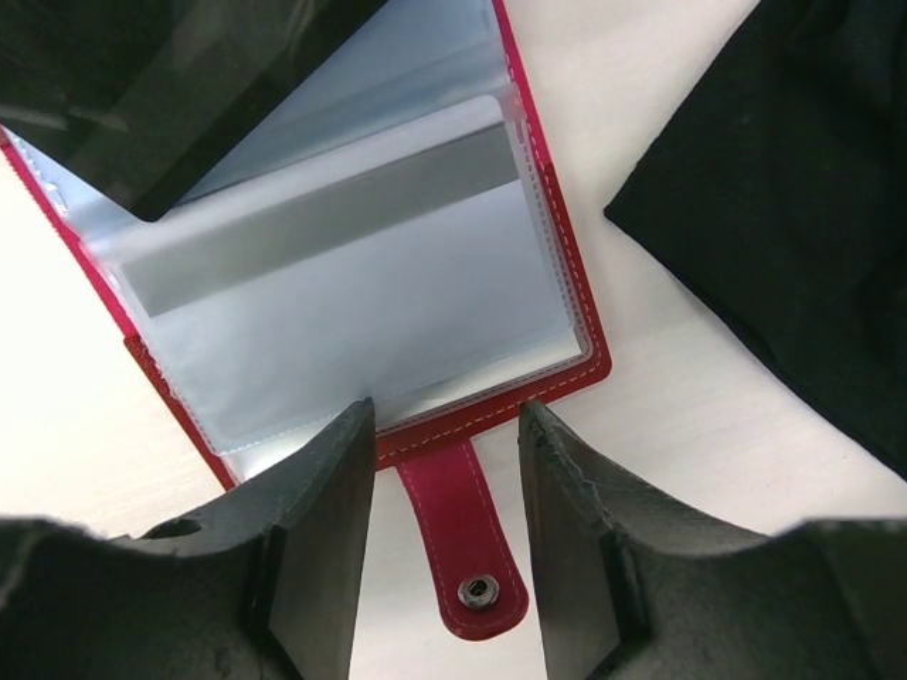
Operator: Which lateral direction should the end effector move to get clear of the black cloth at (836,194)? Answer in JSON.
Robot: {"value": "left"}
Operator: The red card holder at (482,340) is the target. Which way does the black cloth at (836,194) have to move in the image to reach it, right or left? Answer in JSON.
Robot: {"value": "left"}
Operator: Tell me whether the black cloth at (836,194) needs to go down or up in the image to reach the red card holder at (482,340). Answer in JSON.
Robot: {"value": "down"}
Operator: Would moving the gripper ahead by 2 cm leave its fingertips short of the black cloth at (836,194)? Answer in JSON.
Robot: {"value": true}
